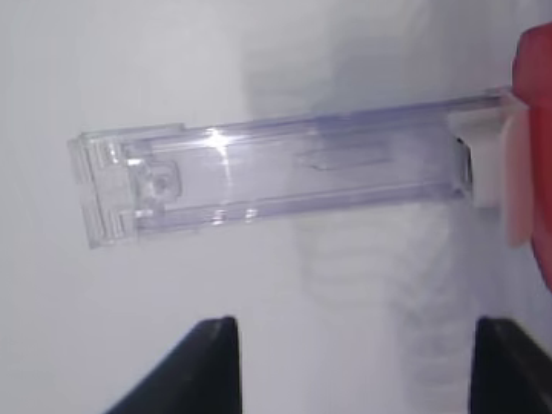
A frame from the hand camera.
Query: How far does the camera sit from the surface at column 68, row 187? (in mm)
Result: around 271 mm
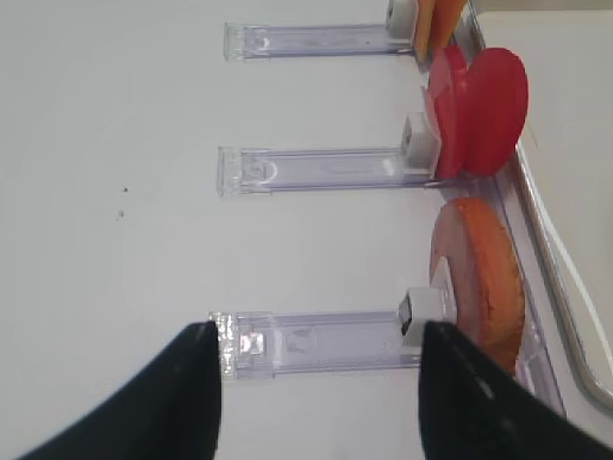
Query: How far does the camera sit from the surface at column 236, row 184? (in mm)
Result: around 395 mm
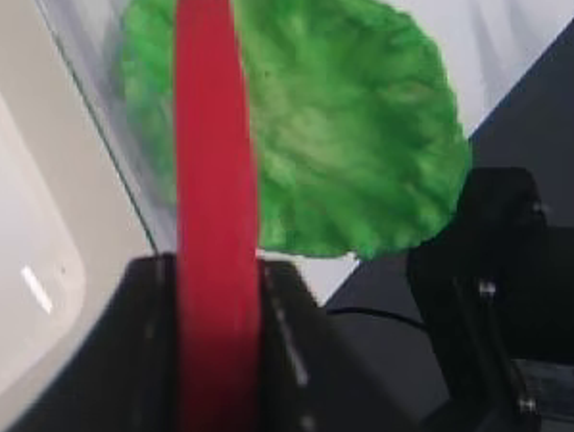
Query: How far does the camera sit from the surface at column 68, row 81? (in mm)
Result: around 256 mm
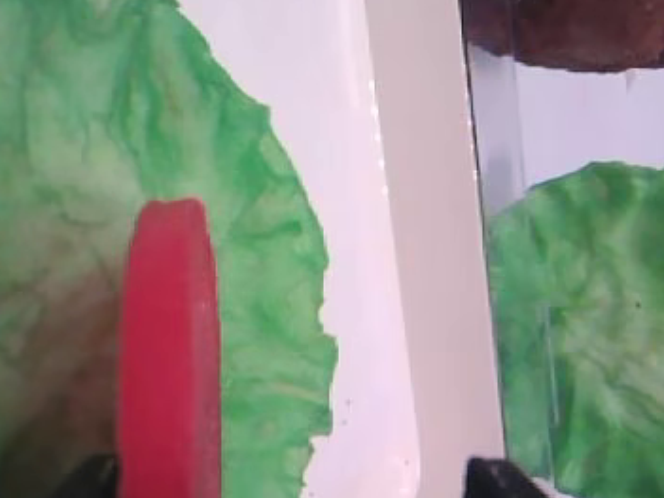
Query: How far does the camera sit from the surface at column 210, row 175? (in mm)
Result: around 177 mm
